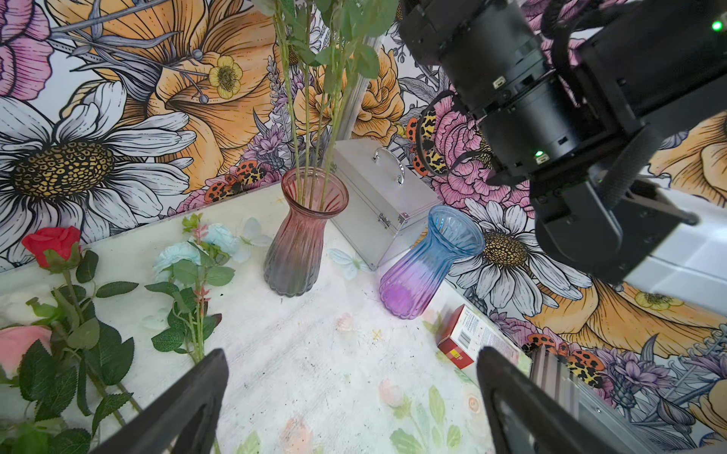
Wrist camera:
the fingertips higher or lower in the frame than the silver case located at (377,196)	lower
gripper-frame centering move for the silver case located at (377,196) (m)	right 0.045, down 0.110
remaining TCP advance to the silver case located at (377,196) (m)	0.429
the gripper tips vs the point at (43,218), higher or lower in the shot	lower
